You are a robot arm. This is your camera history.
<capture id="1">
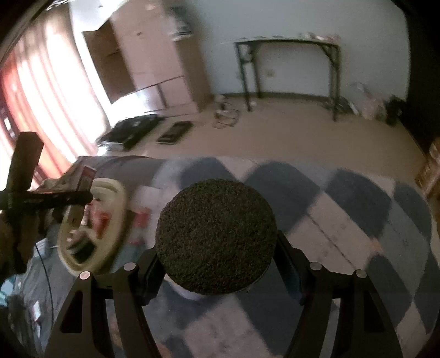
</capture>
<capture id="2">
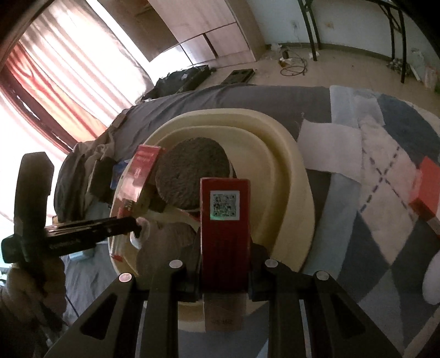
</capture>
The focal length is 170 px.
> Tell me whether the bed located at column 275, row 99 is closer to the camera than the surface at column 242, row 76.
yep
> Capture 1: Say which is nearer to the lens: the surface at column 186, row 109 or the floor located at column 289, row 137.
floor located at column 289, row 137
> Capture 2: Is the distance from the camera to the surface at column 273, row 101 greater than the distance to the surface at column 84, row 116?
nope
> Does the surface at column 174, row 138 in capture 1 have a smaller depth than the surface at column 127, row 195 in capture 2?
nope
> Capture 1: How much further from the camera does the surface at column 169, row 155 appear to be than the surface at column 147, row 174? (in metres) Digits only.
0.89
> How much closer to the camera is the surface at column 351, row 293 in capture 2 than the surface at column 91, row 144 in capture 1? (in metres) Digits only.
1.52
